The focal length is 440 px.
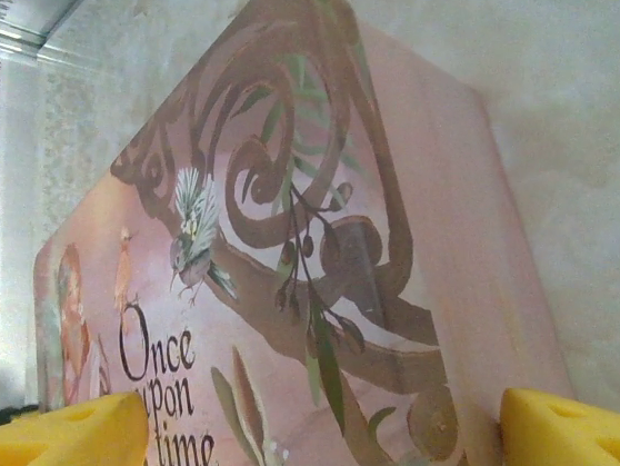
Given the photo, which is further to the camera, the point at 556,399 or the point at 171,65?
the point at 171,65

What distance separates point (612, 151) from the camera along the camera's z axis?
12.3 cm

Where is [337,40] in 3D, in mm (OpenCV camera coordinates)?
(6, -42, 96)

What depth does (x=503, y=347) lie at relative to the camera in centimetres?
10.4

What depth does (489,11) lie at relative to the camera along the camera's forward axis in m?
0.153

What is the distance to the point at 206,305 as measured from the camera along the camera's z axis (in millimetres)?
118

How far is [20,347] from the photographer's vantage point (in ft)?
2.228

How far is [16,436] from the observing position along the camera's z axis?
0.071 meters

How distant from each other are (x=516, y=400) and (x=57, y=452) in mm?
81

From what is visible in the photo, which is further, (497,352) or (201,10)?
(201,10)

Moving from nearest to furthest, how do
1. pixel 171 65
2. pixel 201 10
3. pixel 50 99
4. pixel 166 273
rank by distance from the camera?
pixel 166 273, pixel 201 10, pixel 171 65, pixel 50 99

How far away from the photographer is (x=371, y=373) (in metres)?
0.080

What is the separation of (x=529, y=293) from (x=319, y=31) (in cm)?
9.2

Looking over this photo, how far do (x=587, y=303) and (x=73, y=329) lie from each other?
202mm

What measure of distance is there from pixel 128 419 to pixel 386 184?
0.230 feet

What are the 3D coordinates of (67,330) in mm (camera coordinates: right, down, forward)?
(-113, 46, 203)

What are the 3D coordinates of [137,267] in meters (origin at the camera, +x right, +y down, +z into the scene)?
(-0.059, 0.012, 0.151)

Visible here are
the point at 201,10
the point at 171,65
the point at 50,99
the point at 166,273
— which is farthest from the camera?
the point at 50,99

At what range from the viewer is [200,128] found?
12.5 cm

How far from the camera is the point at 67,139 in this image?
51.2cm

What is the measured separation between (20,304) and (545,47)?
0.773 metres

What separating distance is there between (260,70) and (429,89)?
0.047 metres

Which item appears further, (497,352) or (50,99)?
(50,99)
